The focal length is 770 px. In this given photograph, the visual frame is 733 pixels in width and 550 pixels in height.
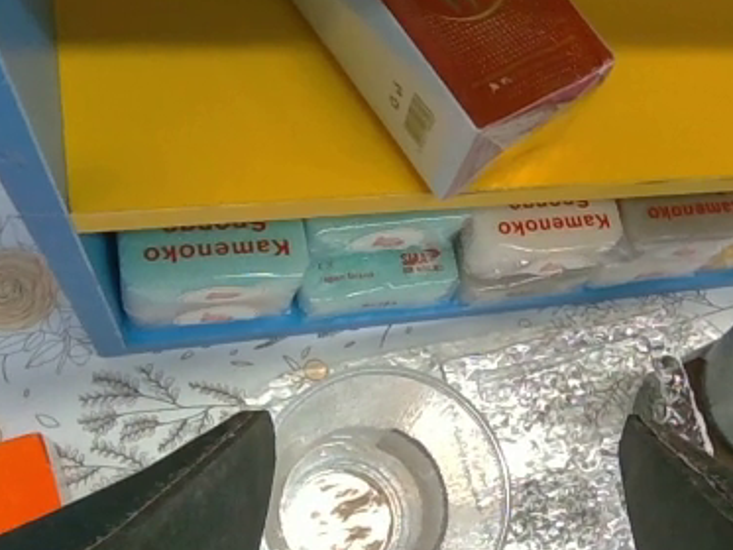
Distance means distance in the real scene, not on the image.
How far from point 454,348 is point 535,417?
52 mm

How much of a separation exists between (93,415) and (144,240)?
0.091 meters

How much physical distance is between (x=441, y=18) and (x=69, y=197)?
113mm

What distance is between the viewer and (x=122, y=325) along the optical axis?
33.4 centimetres

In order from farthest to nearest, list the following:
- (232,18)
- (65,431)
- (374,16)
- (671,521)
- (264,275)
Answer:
(65,431) → (264,275) → (232,18) → (374,16) → (671,521)

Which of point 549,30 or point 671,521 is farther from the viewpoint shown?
point 549,30

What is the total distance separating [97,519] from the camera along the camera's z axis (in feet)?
0.303

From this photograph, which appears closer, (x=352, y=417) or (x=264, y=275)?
(x=352, y=417)

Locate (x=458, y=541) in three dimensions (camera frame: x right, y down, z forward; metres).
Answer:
(0.032, 0.092, 0.260)

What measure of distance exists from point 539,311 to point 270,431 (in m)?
0.266

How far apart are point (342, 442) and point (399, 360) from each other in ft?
0.250

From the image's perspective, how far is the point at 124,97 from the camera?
0.779 feet

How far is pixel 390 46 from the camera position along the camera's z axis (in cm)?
21.8

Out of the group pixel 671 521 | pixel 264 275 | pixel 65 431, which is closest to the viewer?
pixel 671 521

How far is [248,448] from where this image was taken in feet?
0.440

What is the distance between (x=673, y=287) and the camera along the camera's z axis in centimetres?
40.6

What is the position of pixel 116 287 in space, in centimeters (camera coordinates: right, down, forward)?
(-9.7, 0.6, 31.4)

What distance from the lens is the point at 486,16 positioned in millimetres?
221

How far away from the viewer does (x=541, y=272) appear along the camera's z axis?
0.344 metres

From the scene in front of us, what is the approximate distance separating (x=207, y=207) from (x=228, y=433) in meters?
0.112

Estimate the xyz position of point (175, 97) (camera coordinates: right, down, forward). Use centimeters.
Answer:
(-5.6, -5.2, 24.0)

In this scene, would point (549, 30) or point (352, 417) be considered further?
point (352, 417)

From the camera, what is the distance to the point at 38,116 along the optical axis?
19.2 cm
